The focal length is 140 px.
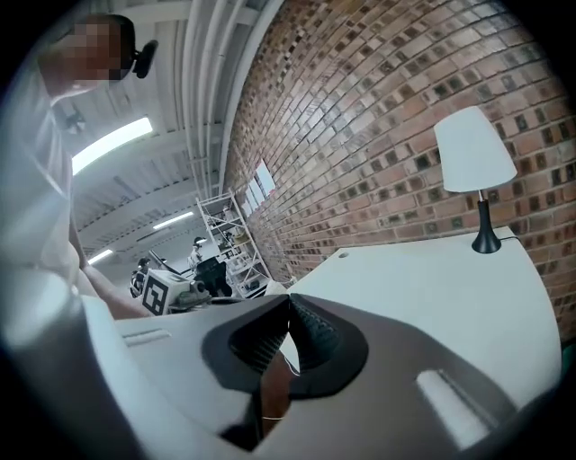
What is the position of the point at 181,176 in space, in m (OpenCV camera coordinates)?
(-2.546, -1.225, 2.594)

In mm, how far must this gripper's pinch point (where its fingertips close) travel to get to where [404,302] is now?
337

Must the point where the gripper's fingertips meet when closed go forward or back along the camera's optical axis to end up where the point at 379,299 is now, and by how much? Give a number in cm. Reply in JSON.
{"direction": "forward", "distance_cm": 19.3}

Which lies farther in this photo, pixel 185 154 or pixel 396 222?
pixel 185 154

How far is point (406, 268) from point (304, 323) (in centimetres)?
44.9

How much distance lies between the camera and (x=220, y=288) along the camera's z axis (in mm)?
1845

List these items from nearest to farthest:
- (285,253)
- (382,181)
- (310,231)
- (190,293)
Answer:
(190,293), (382,181), (310,231), (285,253)

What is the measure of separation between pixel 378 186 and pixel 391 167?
9.4 cm

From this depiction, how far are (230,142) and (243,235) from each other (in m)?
1.461

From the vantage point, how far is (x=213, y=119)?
1657mm

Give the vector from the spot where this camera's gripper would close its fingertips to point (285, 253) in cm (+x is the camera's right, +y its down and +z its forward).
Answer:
(-3.6, 23.1, 139.8)

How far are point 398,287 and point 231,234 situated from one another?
2506 millimetres

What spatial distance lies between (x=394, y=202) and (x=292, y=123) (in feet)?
2.358

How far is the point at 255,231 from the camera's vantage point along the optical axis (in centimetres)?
211.3

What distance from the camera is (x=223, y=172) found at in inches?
95.43

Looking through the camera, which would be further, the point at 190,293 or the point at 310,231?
the point at 310,231

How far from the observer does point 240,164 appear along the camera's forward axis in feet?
5.195

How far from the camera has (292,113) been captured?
67.0 cm

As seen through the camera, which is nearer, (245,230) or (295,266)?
(295,266)

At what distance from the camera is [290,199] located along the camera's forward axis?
3.401 ft

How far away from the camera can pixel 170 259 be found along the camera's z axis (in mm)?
3418

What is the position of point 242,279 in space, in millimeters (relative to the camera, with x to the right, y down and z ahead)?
(-899, 985, 2433)

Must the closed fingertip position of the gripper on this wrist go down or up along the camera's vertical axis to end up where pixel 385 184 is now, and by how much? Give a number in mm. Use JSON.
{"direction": "up", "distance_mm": 232}

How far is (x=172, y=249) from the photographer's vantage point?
3.475m

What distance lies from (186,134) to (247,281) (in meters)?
2.533

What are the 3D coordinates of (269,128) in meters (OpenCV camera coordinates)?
(-0.151, -0.753, 0.888)

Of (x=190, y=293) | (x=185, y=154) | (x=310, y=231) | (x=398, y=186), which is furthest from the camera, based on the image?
(x=185, y=154)
